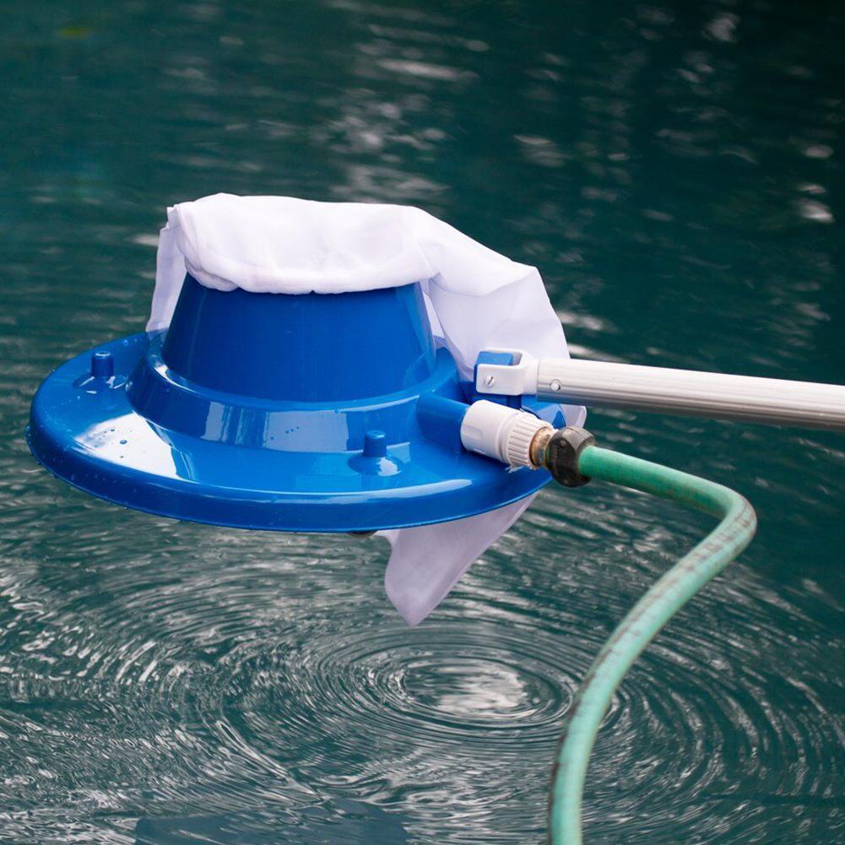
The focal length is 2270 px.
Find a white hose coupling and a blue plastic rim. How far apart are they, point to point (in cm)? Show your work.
White hose coupling: at (501, 433), depth ~ 152.8 cm
Blue plastic rim: at (276, 414), depth ~ 153.5 cm
Gap across the image ~ 15.2 cm
Depth gap = 153.5 - 152.8 = 0.7 cm
Distance = sqrt(gap across the image**2 + depth gap**2) = sqrt(15.2**2 + 0.7**2) = 15.2 cm
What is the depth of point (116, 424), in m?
1.572
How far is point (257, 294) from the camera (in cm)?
154.4
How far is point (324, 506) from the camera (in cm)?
147.6
